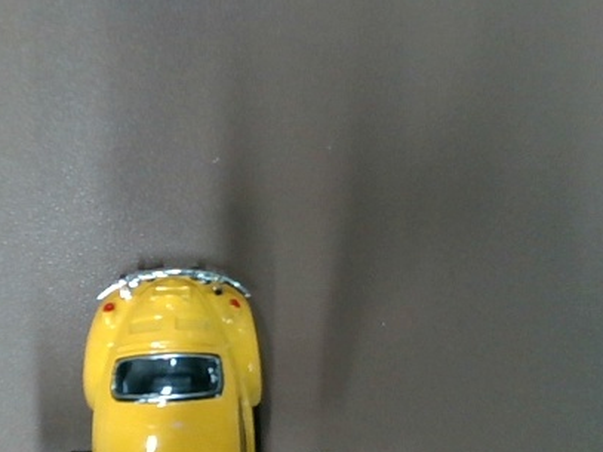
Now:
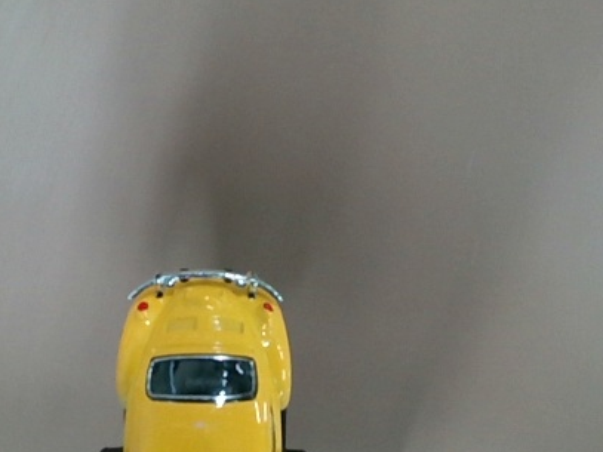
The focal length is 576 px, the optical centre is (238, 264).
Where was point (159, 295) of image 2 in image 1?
moved
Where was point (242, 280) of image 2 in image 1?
moved
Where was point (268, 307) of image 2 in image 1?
moved
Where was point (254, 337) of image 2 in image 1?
moved
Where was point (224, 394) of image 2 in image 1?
moved
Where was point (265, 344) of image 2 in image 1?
moved
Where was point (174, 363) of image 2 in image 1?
moved
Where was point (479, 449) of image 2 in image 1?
out of view
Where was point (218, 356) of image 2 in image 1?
moved
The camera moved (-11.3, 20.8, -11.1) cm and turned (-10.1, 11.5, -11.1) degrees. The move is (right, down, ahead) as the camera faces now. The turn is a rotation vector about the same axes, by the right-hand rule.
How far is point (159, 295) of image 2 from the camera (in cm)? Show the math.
Same point in image 1: it moved, so can't triangulate
Estimated depth ≈ 15.4 cm
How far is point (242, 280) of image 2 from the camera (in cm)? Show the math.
Same point in image 1: it moved, so can't triangulate
Estimated depth ≈ 15.8 cm
